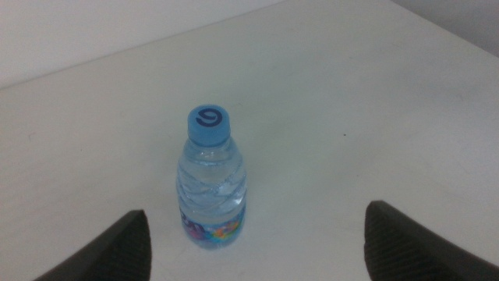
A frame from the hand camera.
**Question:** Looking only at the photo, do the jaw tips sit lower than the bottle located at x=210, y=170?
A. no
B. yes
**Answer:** B

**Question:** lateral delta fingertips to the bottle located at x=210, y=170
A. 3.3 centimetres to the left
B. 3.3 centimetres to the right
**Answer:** A

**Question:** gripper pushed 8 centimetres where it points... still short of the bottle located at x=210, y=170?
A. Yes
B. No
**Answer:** A

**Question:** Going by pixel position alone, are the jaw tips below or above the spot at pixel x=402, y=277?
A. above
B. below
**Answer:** A

